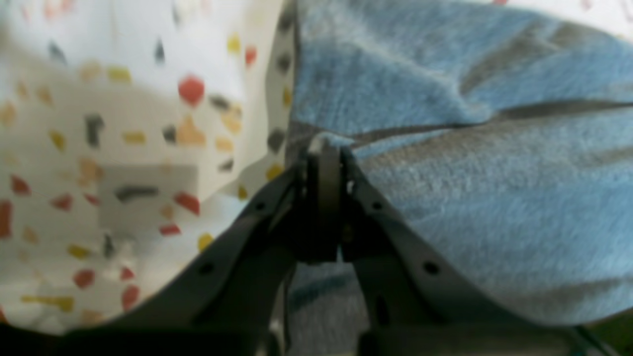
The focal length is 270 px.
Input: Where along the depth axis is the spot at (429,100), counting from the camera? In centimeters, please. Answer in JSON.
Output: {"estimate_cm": 14.2}
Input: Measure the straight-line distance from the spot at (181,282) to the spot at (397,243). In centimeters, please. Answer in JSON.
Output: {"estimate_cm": 5.4}
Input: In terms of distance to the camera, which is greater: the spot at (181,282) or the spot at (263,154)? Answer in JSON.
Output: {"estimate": "spot at (263,154)"}
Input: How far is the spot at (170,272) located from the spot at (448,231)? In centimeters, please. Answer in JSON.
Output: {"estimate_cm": 16.3}
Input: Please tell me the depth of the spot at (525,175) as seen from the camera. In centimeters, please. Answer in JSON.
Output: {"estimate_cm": 15.6}
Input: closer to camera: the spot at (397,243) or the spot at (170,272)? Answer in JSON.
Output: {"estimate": "spot at (397,243)"}
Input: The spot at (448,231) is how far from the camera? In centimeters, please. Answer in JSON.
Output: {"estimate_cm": 16.4}
